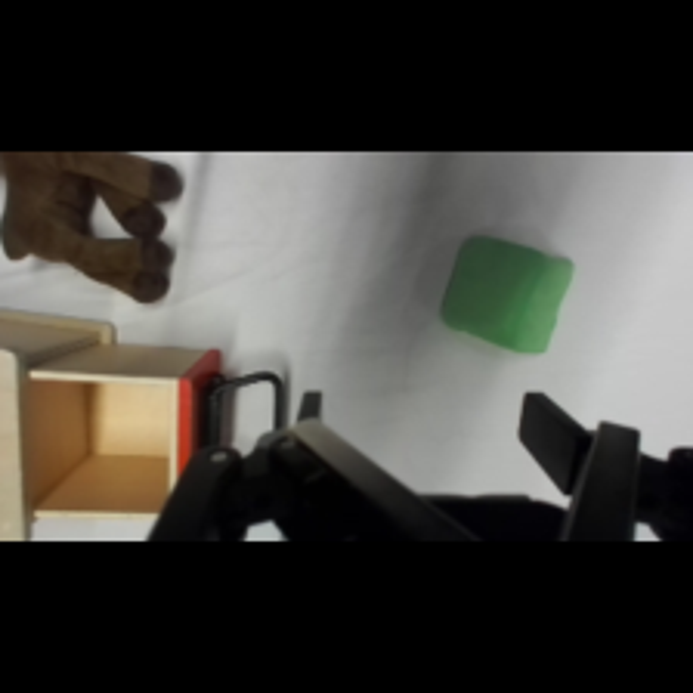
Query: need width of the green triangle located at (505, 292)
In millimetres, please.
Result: 96 millimetres
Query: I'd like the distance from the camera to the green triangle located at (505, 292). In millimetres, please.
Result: 295 millimetres
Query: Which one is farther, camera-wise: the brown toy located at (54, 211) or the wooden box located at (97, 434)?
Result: the wooden box
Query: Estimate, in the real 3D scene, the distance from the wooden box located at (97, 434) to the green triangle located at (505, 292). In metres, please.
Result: 0.387 metres
